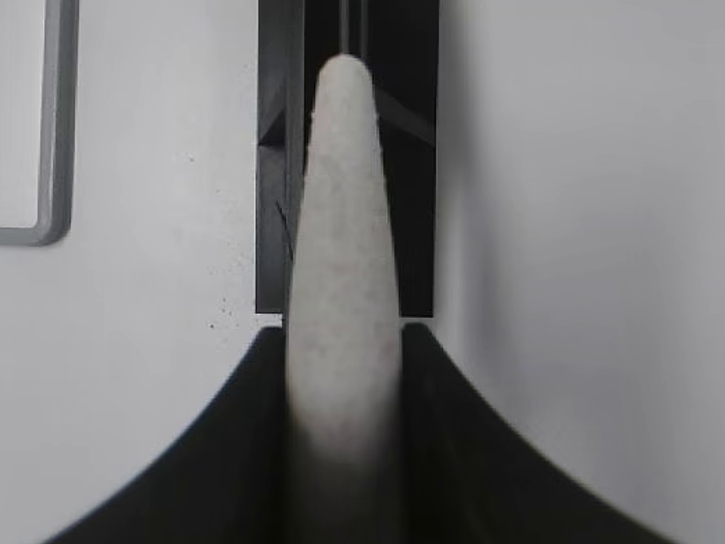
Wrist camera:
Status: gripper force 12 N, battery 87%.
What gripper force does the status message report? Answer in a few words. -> 12 N
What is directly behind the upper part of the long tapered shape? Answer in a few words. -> A black angular object
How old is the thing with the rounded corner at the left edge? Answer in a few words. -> Can't tell from the photo
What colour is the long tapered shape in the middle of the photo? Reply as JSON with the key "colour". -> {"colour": "light grey"}
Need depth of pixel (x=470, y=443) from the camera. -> The camera sees pixel (x=470, y=443) at a depth of 82mm.
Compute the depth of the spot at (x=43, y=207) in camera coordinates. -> Looking through the camera, the spot at (x=43, y=207) is about 300mm away.
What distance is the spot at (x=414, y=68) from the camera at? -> In camera coordinates, the spot at (x=414, y=68) has a depth of 291mm.
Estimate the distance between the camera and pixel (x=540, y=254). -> From the lens, pixel (x=540, y=254) is about 301mm away.
